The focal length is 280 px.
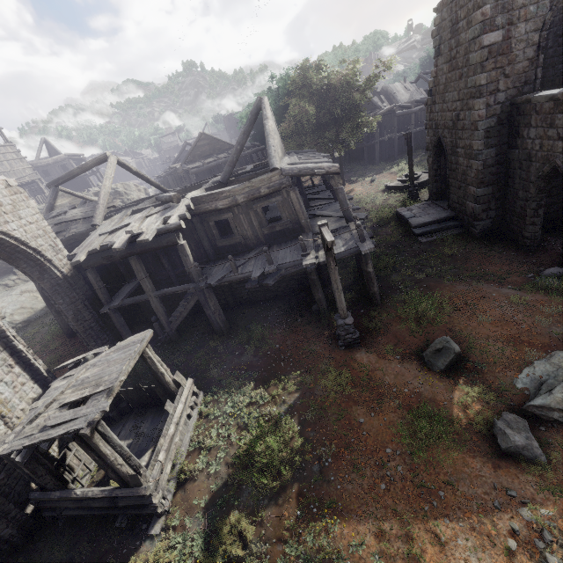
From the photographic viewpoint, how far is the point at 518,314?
946 centimetres

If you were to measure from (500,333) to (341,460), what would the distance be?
258 inches

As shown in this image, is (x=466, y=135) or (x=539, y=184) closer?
(x=539, y=184)

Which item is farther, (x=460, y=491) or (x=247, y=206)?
(x=247, y=206)

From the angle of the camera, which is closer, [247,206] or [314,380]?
[314,380]

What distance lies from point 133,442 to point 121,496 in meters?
2.67

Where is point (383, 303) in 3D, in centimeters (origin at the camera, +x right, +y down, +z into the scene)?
(430, 94, 1182)

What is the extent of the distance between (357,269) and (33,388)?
46.1ft

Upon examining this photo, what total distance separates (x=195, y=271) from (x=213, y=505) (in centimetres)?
800

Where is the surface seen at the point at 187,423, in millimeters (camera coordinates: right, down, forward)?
(-3008, 4562, 9039)

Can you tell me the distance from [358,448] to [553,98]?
13039mm

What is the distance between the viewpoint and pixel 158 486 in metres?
7.13

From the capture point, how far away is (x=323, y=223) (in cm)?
836

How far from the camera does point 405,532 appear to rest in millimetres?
5711

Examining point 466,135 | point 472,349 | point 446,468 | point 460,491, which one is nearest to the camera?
point 460,491

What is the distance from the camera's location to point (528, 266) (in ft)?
39.2

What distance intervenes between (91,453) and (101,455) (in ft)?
0.90

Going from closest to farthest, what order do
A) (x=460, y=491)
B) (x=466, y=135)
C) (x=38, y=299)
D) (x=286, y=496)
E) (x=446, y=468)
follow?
1. (x=460, y=491)
2. (x=446, y=468)
3. (x=286, y=496)
4. (x=466, y=135)
5. (x=38, y=299)

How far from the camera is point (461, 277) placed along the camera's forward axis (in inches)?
482

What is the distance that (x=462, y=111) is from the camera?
13133 mm

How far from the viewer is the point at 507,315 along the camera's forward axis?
31.5ft

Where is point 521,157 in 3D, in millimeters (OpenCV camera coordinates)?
(9959, -5172, 11695)

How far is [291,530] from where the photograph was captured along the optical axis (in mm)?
6211
